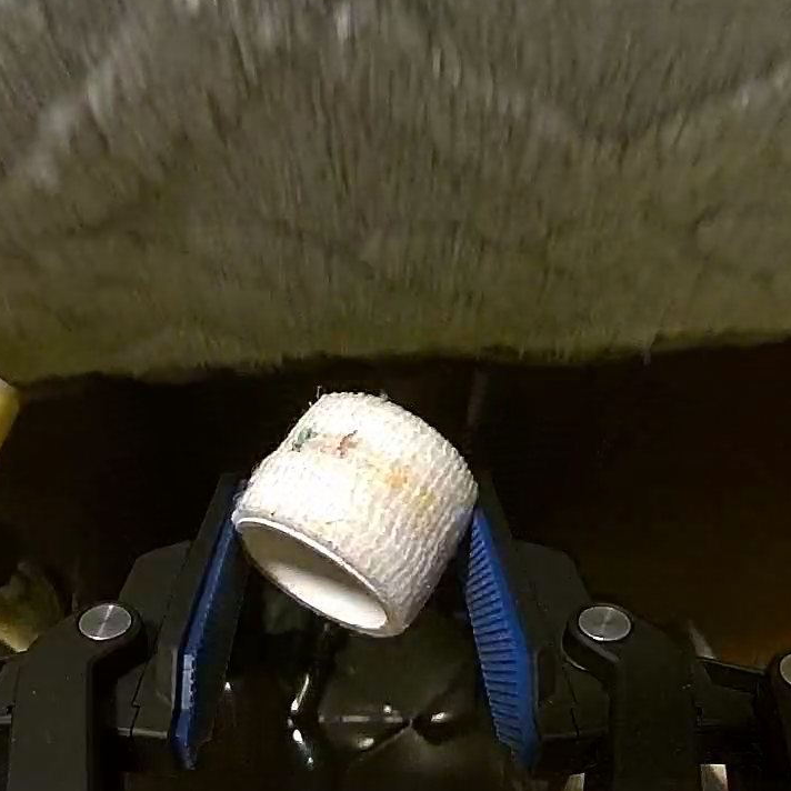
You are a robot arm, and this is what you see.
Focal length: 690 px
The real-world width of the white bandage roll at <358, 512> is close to 3.1 centimetres.
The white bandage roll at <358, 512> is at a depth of 9.3 centimetres.
